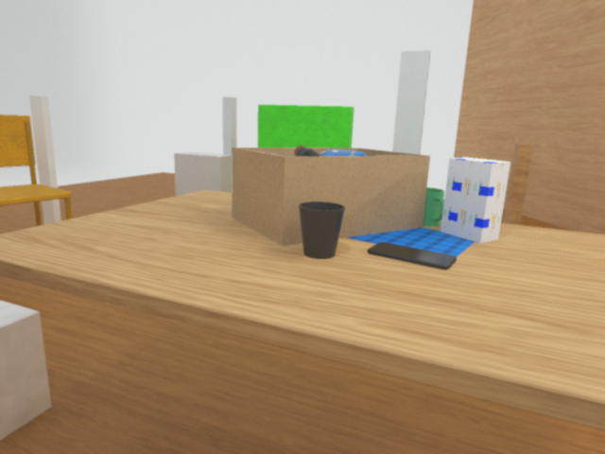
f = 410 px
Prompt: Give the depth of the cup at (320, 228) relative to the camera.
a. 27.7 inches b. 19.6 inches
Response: a

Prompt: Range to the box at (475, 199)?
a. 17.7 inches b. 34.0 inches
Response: b

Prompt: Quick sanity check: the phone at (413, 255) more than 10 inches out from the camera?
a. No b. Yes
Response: b

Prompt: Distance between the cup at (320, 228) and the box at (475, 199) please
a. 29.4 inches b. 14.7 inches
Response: b

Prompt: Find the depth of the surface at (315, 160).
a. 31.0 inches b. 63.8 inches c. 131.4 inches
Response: a

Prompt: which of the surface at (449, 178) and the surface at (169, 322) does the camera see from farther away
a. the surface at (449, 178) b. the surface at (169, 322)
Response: b

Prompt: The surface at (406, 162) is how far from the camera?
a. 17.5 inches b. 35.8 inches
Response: b

